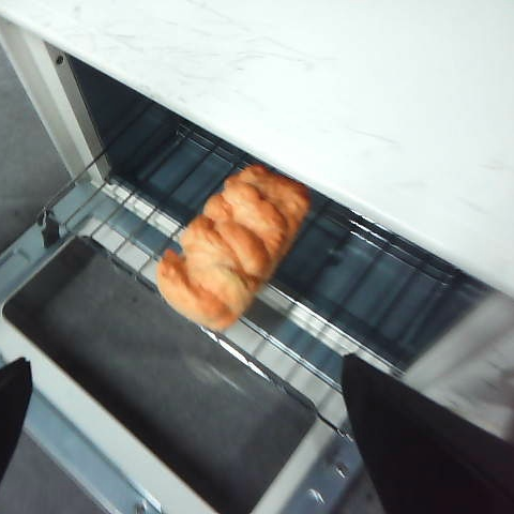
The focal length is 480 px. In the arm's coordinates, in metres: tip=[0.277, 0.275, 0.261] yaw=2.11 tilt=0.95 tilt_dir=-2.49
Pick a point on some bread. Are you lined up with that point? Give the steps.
Bread: at (233, 245)
Spot straight below the gripper: (238, 492)
Offset right in the image ~ 0.010 m
Offset up in the image ~ 0.106 m
Image right, in the arm's axes = (cos(yaw), sin(yaw)) = (cos(2.11), sin(2.11)) = (-0.513, 0.858)
Image up, in the arm's axes = (-sin(yaw), cos(yaw)) = (-0.858, -0.513)
Move = offset right * image right + offset up * image up = 0.010 * (-0.513, 0.858) + 0.106 * (-0.858, -0.513) = (-0.096, -0.046) m
Target = tip + move = (0.277, 0.275) + (-0.096, -0.046) = (0.181, 0.229) m
Distance to move = sqrt((-0.096)**2 + (-0.046)**2) = 0.106 m
Lined up (within 0.02 m)? 0.106 >= 0.02, so no
